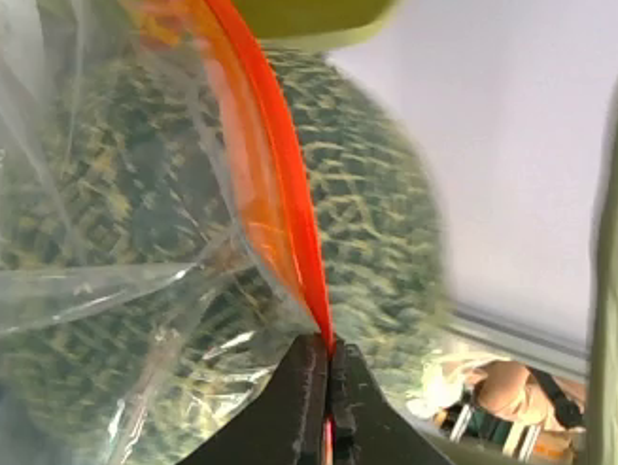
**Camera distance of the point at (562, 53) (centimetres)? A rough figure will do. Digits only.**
59

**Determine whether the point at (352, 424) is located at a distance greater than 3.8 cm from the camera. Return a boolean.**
true

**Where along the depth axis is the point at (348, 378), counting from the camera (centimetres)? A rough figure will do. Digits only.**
11

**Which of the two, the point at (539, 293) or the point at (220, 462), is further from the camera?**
point at (539, 293)

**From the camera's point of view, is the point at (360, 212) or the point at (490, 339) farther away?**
point at (490, 339)

